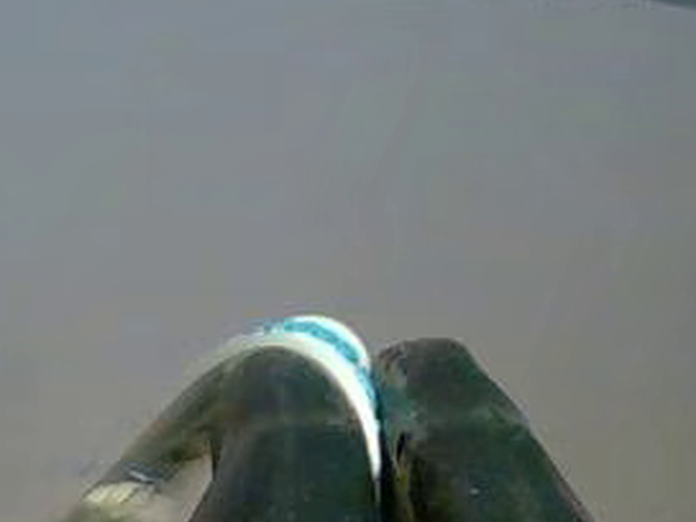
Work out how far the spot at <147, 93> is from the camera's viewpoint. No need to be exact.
About 0.45 m.
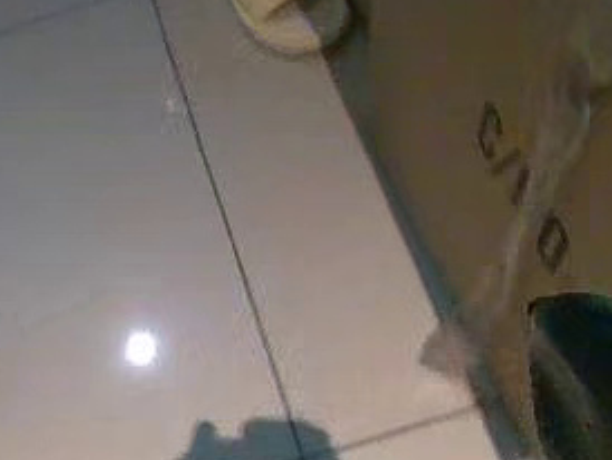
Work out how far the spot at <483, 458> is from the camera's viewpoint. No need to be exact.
About 0.76 m.
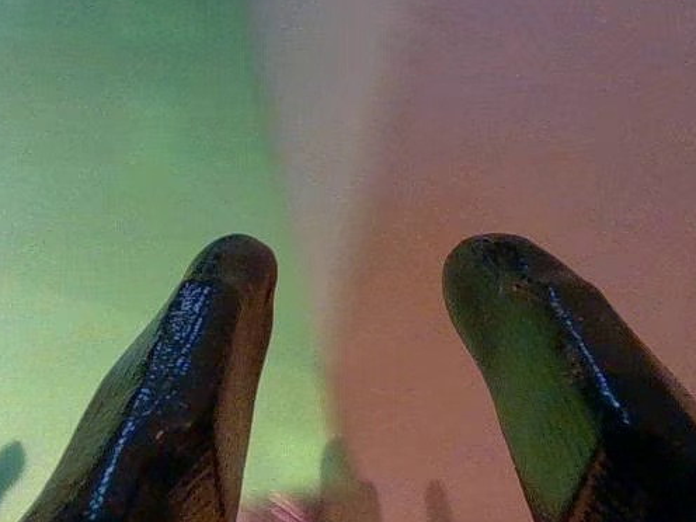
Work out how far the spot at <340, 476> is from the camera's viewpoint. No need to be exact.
About 0.24 m.
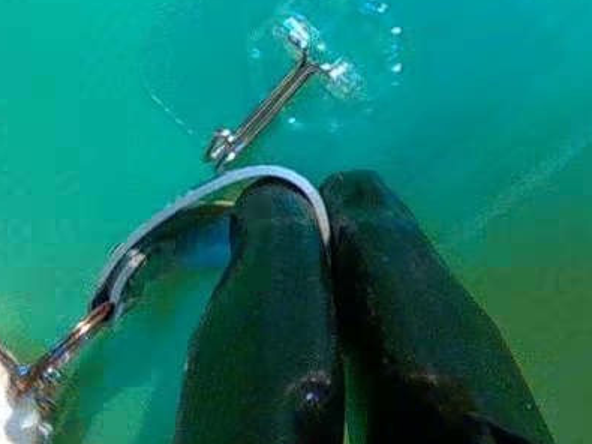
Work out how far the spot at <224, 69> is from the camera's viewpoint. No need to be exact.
About 0.10 m.
